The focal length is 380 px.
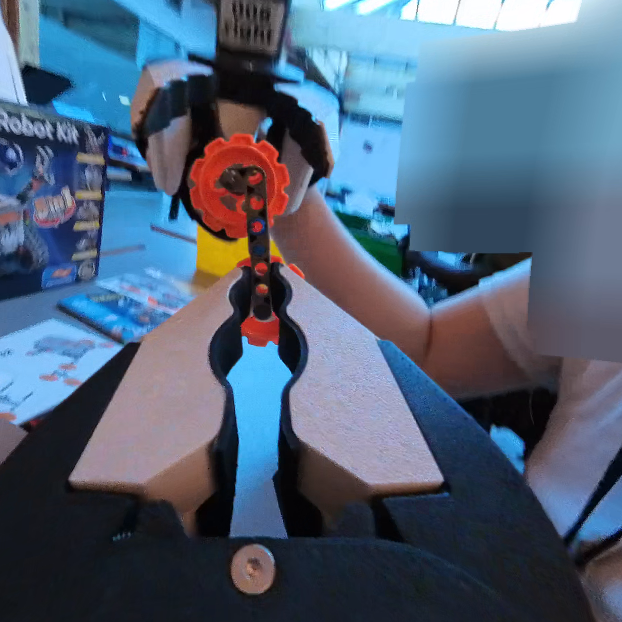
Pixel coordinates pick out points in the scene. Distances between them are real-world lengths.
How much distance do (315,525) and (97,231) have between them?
0.485 metres

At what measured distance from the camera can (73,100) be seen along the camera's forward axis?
4.296 meters

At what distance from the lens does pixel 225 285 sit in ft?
0.379

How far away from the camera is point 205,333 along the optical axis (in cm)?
9.6

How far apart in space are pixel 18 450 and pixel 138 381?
2.4cm

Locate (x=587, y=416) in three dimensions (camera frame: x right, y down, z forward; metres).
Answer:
(0.197, 0.076, 0.308)

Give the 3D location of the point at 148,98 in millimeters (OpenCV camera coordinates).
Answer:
(-63, -81, 137)

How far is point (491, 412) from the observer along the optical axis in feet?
3.830

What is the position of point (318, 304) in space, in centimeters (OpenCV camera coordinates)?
(0.1, -0.2, 11.1)

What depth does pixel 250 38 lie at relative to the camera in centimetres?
24.1

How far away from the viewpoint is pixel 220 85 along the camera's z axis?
0.707 ft

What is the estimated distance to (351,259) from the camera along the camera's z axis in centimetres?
37.8

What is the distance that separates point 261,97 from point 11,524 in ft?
0.763

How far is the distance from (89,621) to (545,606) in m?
0.058

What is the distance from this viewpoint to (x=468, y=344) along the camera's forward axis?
398 millimetres

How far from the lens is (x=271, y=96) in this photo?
22.2 cm

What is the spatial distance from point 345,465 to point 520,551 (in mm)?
27

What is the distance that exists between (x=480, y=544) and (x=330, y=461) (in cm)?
2.4
